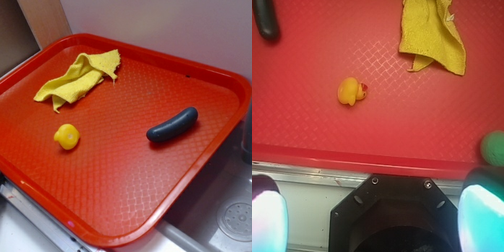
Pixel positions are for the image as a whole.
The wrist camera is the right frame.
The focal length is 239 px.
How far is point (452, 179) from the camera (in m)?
0.279
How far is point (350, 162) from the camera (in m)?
0.285
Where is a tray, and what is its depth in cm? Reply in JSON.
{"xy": [363, 160], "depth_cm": 28.8}
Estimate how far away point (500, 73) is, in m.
0.302
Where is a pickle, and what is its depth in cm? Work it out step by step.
Pixel: (265, 11)
Opposite edges: (254, 16), (275, 11)
Size in pixels = sqrt((275 - 254)**2 + (16 - 11)**2) = 22 px
True size ~ 2.6 cm
Distance from the camera = focal length * true size / size in pixels = 239 * 2.6 / 22 = 28.2 cm
